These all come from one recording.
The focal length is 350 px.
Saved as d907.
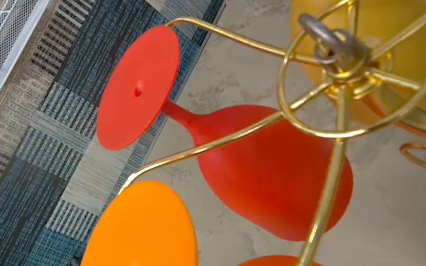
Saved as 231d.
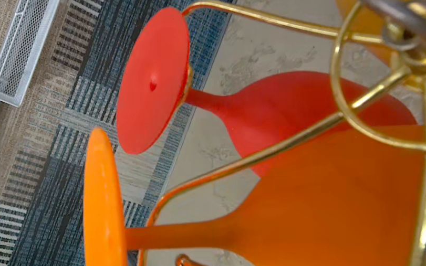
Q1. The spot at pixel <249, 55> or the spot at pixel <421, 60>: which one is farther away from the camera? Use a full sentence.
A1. Given the spot at pixel <249, 55> and the spot at pixel <421, 60>, the farther one from the lens is the spot at pixel <249, 55>.

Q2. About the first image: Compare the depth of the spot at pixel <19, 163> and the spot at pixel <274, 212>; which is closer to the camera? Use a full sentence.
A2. In the comparison between the spot at pixel <19, 163> and the spot at pixel <274, 212>, the closer to the camera is the spot at pixel <274, 212>.

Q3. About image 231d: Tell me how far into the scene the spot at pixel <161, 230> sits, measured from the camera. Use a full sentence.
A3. The picture puts the spot at pixel <161, 230> at a depth of 125 mm.

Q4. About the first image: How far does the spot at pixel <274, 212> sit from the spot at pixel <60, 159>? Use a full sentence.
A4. distance from the spot at pixel <60, 159> to the spot at pixel <274, 212> is roughly 605 mm

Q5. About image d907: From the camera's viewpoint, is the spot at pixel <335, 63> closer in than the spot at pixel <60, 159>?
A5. yes

